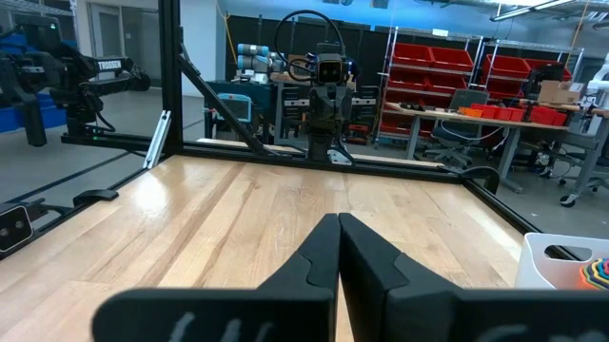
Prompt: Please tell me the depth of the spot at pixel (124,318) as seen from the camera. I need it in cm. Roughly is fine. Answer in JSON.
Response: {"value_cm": 4}

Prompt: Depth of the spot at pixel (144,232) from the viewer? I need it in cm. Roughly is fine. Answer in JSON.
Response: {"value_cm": 42}

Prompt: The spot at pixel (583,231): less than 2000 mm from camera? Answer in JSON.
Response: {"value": false}

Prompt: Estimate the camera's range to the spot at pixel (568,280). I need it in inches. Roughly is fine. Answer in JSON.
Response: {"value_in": 14}

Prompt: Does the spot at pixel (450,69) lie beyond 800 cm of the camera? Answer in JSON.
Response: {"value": false}

